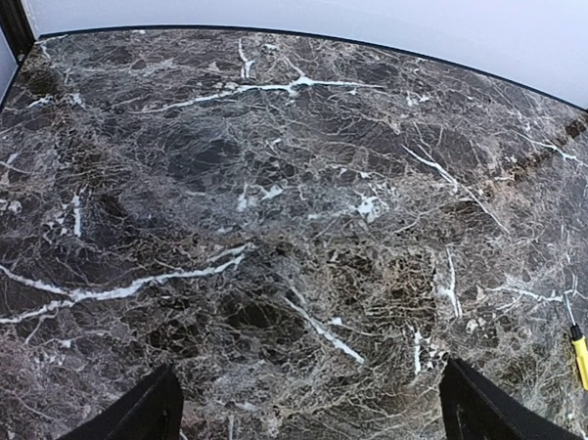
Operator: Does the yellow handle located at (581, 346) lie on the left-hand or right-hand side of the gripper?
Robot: Easy: right.
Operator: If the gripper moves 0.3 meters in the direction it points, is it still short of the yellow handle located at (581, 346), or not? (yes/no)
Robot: no
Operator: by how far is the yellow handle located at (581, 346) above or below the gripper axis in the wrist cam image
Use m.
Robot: 0.197 meters down in the wrist view.
